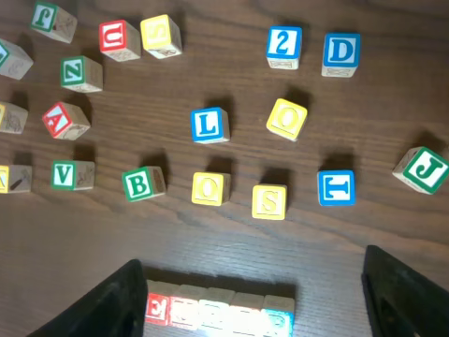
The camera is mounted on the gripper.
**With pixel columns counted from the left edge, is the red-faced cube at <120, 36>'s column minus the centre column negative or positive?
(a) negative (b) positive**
(a) negative

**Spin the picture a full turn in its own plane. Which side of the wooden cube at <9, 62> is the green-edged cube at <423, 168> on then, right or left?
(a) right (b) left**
(a) right

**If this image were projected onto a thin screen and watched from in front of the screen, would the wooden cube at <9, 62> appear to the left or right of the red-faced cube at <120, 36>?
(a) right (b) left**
(b) left

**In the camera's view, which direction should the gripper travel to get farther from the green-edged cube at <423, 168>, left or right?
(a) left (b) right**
(a) left

